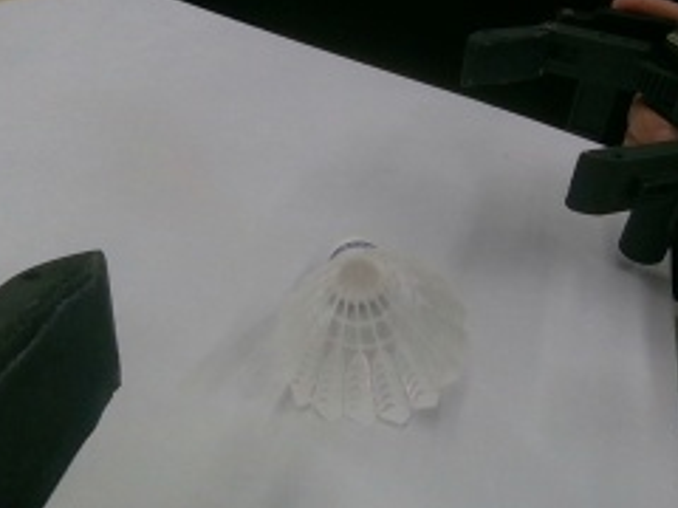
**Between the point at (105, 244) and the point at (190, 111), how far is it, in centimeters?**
Roughly 14.0 centimeters.

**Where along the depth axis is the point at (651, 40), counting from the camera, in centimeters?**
Roughly 27.4 centimeters.

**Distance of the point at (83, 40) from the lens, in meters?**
Roughly 0.422 meters.

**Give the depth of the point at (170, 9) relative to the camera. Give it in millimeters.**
Roughly 517 millimeters.

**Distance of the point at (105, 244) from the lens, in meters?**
Roughly 0.259 meters.

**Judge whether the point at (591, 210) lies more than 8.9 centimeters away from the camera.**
Yep.

